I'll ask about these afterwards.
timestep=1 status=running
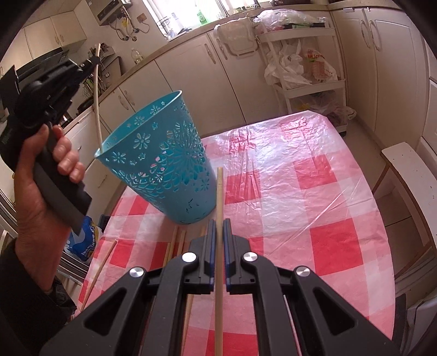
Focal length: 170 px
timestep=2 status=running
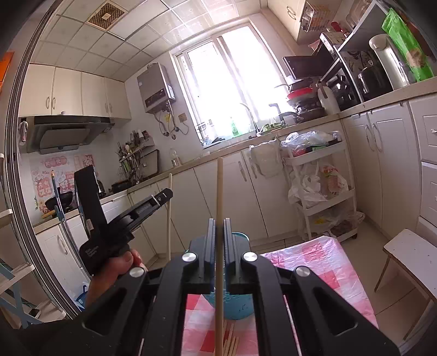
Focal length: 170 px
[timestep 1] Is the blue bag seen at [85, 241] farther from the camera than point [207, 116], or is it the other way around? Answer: point [207, 116]
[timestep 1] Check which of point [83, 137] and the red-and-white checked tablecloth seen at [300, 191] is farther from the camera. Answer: point [83, 137]
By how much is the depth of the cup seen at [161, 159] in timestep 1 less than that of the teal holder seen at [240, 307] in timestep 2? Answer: 8.8 cm
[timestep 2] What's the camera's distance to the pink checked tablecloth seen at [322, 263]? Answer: 31.1 cm
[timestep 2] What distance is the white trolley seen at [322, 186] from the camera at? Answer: 88.0 cm
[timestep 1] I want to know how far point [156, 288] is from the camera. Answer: 6.4 cm
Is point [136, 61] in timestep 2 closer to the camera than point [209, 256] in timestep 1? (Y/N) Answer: N
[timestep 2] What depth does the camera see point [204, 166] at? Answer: 118.8 cm
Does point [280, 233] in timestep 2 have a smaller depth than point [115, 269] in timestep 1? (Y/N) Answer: N
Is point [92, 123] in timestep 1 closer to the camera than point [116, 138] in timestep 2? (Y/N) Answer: Y
